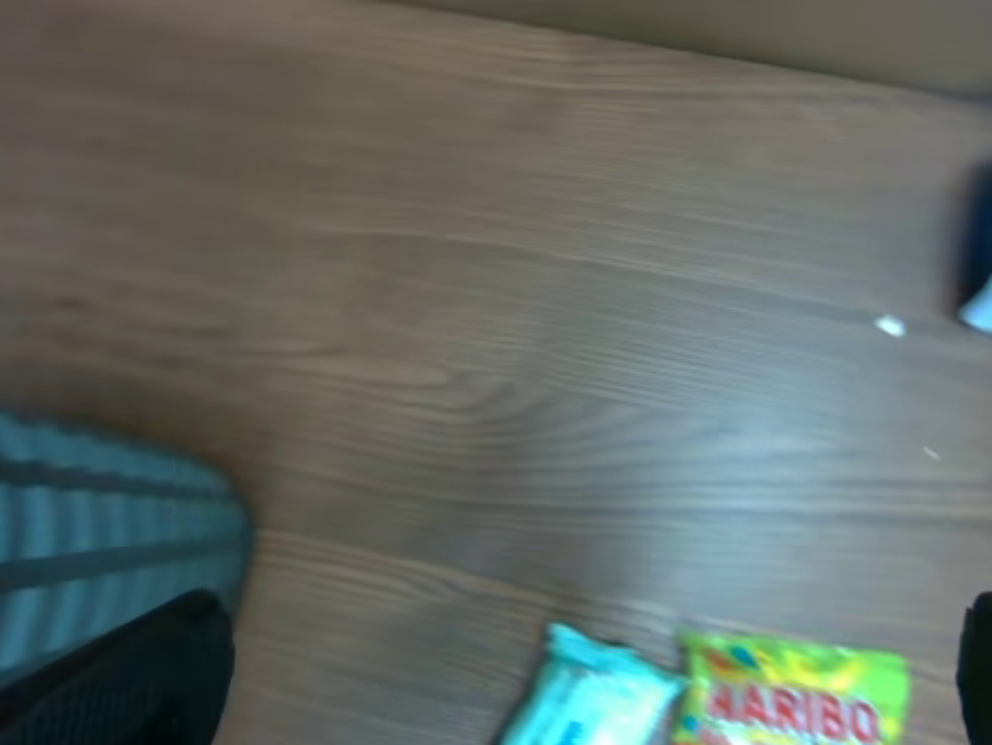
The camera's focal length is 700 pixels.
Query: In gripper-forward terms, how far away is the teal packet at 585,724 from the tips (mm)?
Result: 194 mm
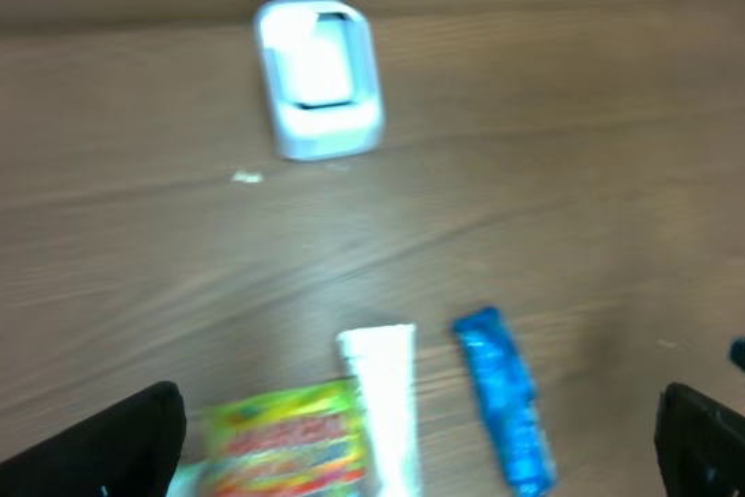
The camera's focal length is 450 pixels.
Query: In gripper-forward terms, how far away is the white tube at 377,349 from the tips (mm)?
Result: 260 mm
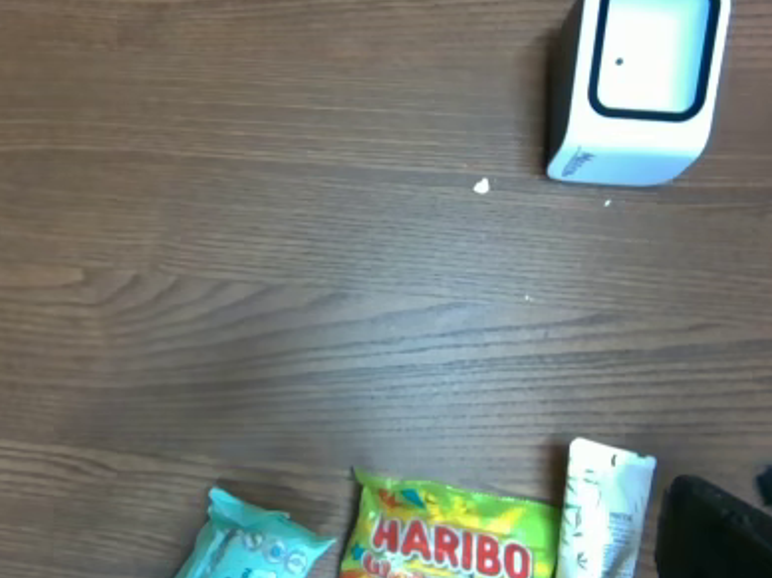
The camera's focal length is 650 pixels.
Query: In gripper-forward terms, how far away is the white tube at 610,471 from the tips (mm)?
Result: 238 mm
